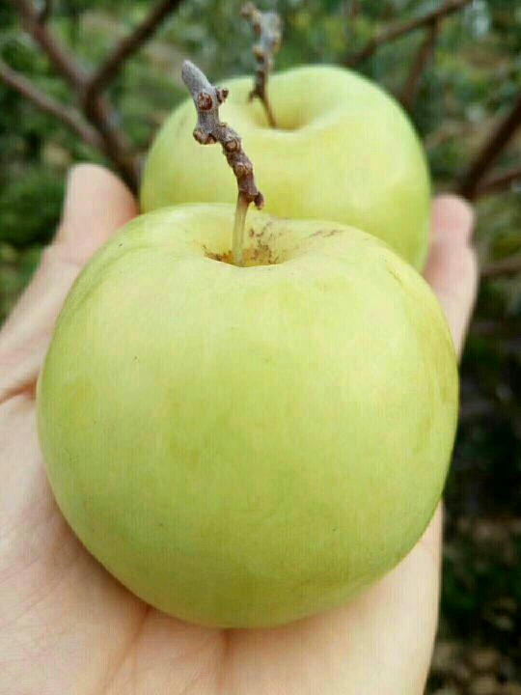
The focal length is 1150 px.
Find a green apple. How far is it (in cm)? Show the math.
Position in the image: (246, 412)
Edges: (52, 340), (440, 485)
Apparent size = sqrt((440 - 52)^2 + (485 - 340)^2) = 414 px
Real size ≈ 7.3 cm
Distance = focal length * real size / apparent size = 1150 * 7.3 / 414 = 20.3 cm
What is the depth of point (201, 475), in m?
0.198
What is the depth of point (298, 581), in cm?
20.5
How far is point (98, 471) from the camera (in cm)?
20.3
